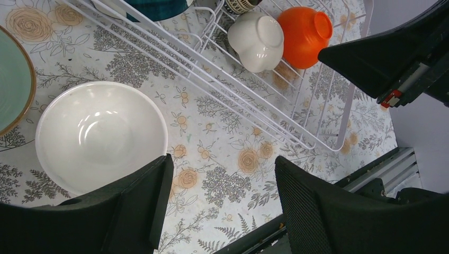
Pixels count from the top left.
Where does the white-lined bowl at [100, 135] sit, left or right, with respect to the gripper? Answer: Left
